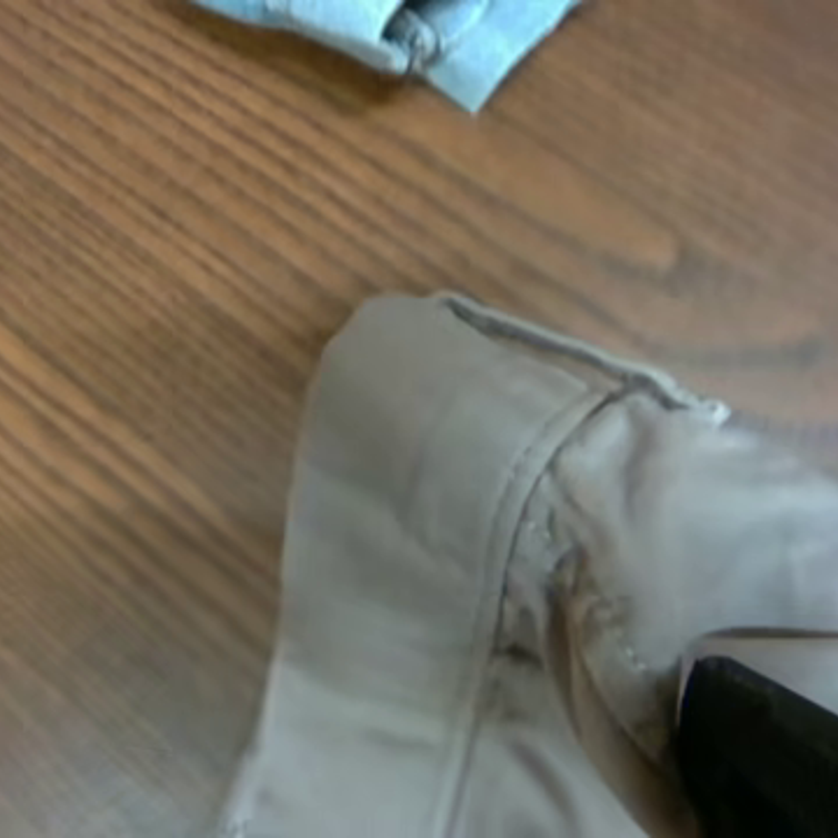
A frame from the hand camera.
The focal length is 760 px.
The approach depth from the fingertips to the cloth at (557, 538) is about 2.5 inches.
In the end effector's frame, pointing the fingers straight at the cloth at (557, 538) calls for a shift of 2.0 inches right and 0.8 inches down.
